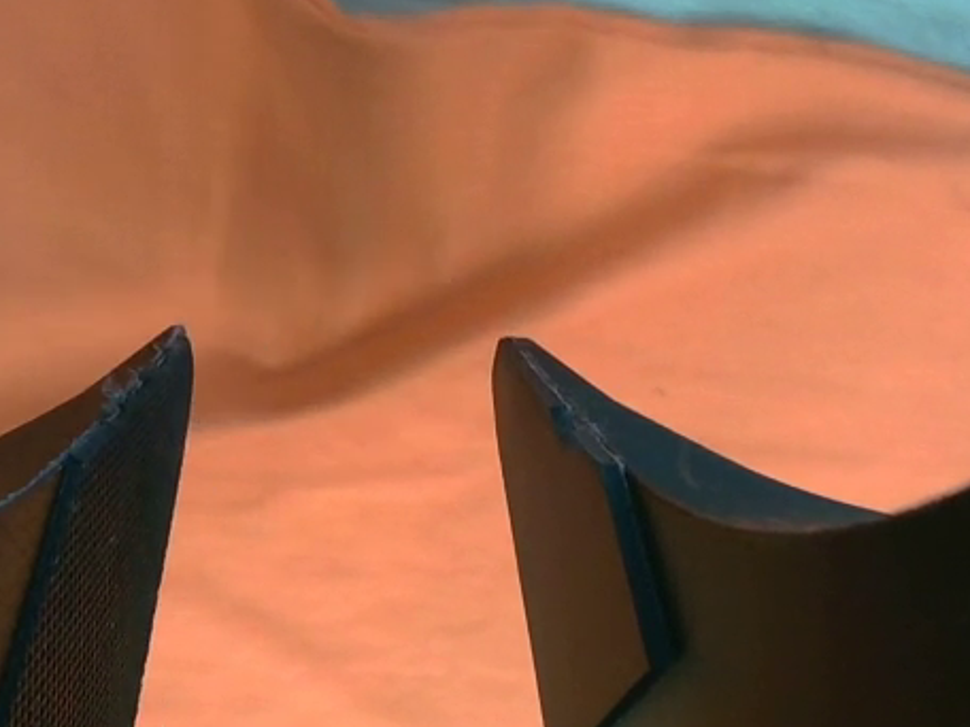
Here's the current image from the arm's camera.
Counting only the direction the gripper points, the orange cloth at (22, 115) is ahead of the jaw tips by 3.4 cm.
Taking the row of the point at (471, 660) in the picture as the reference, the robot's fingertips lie above it.
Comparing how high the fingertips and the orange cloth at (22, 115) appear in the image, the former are lower.
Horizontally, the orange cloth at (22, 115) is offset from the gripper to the left.
